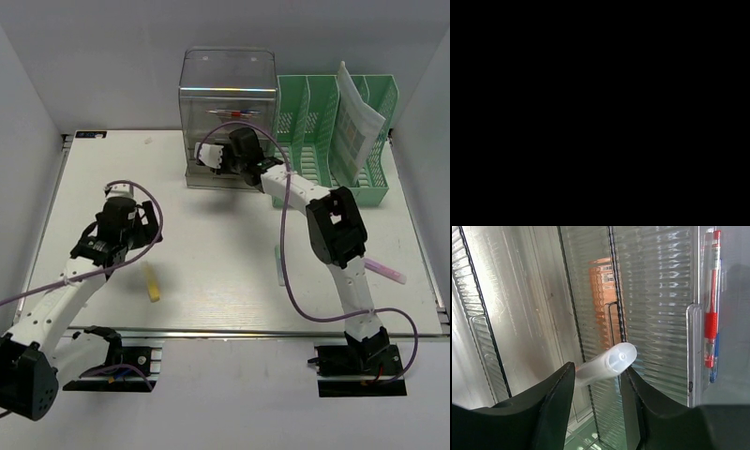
Prompt: Estimate the real-world distance between the red pen at (x=709, y=322) and the point at (x=736, y=332).
Response: approx 3.4cm

Prompt: I want to know how far the red pen at (x=709, y=322) is from the camera.
Response: Approximately 23.0cm.

Prompt: camera to the point at (x=736, y=332) distance pls
Response: That's 23.2cm.

Prompt: What's the as-the-crow-flies distance from the point at (x=490, y=403) to the point at (x=483, y=366)?
Response: That's roughly 3.6cm.

Prompt: What depth would a depth sensor at the camera report for the point at (x=487, y=360)?
Response: The depth is 18.5cm.

Prompt: Give me the range from the camera to the point at (x=490, y=403).
Response: Around 19.3cm.

Prompt: Please estimate how far the point at (x=498, y=301) lies from the point at (x=487, y=360).
Response: It's about 5.3cm.

Prompt: I want to know how far the point at (x=498, y=301) is from the camera.
Response: 18.6cm from the camera.

